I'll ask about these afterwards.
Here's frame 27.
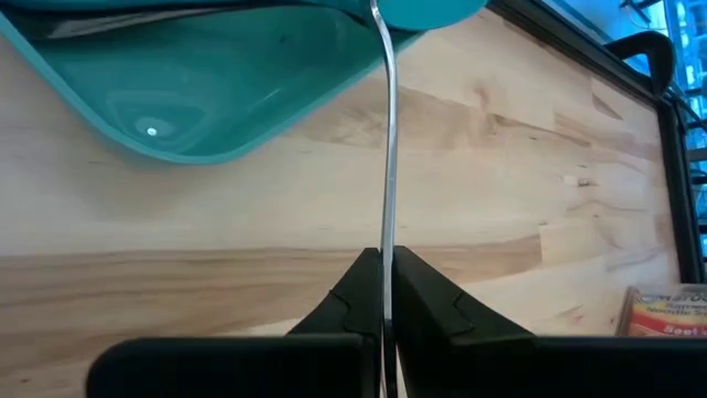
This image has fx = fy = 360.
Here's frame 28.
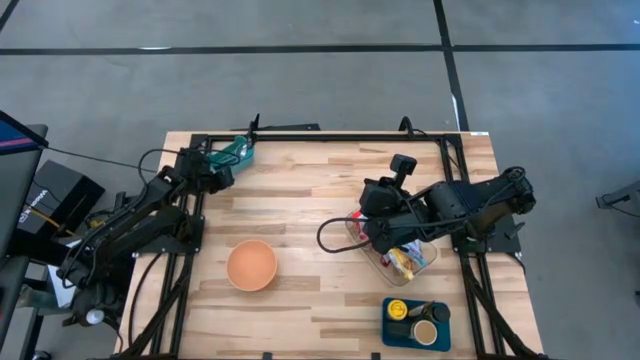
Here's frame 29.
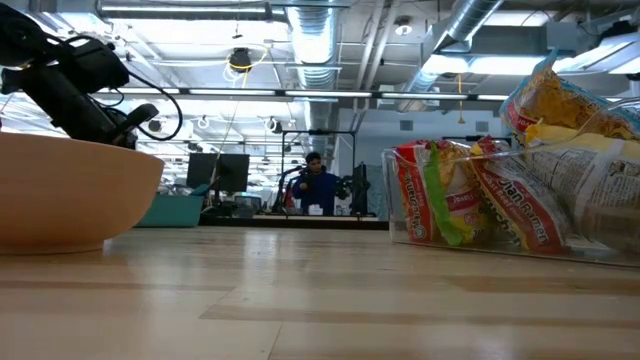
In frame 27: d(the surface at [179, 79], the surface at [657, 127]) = 76 centimetres
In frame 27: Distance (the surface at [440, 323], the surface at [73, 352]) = 13 centimetres
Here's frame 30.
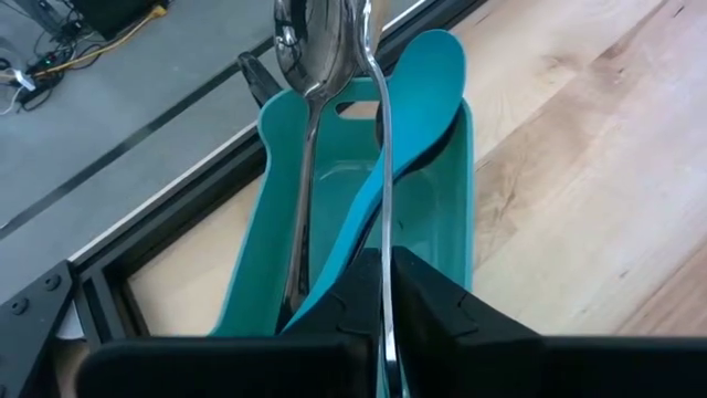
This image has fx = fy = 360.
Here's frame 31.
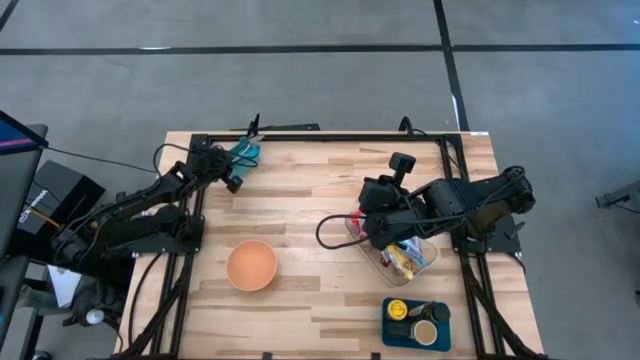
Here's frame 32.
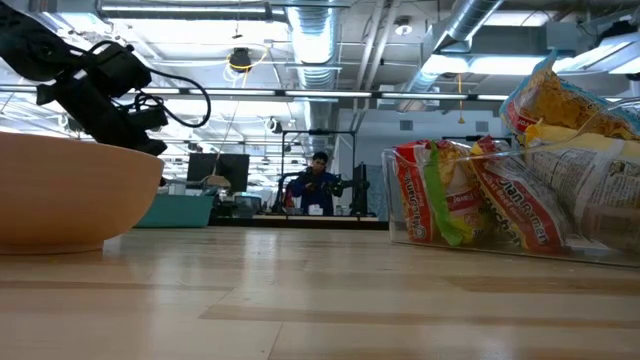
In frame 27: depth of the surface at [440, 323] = 6 centimetres
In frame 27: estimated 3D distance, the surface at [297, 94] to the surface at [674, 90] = 71 centimetres
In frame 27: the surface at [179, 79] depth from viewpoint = 15 centimetres
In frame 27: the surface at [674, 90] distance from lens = 59 centimetres
